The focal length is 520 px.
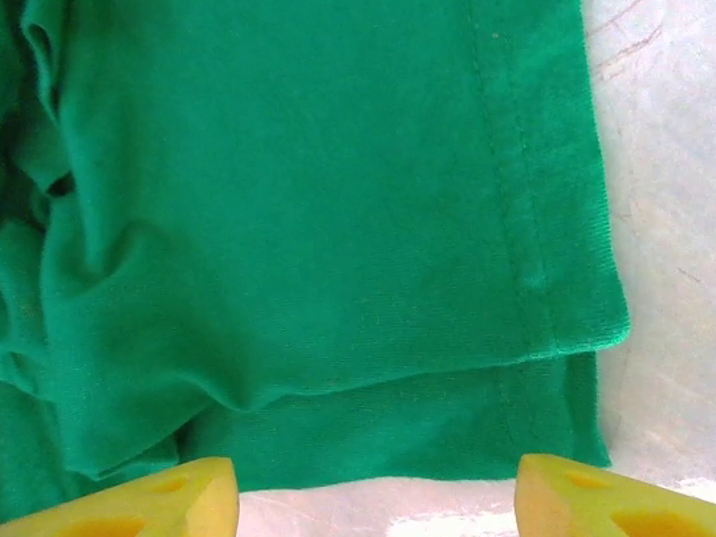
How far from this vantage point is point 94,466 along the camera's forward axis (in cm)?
13.1

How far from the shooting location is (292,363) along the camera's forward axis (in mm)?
135

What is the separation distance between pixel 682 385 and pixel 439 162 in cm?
6.6

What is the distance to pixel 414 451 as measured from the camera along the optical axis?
12.8 centimetres

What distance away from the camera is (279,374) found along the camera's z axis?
5.38 inches

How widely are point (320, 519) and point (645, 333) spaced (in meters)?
0.104

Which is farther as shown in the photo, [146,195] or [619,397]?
[146,195]

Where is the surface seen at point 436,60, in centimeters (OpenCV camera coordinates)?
(1.6, -4.2, 10.7)

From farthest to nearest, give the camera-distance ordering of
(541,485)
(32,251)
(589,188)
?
1. (32,251)
2. (589,188)
3. (541,485)

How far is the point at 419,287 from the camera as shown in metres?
0.118

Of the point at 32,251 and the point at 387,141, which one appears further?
the point at 32,251

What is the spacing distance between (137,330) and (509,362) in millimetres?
95

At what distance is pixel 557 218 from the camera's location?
104 millimetres

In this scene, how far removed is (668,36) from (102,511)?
118 mm

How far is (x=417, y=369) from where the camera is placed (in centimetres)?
12.0

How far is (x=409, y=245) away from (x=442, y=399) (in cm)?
3.7

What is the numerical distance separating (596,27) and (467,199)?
3.9 cm

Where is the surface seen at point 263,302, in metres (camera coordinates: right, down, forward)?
(-0.025, 0.009, 0.136)

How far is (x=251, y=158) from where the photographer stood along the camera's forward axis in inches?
5.11

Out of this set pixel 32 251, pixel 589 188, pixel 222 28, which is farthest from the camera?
pixel 32 251

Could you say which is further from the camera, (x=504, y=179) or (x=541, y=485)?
(x=504, y=179)

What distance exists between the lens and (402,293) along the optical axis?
0.120 metres

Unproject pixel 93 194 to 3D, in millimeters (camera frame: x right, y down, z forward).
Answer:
(-70, -20, 139)
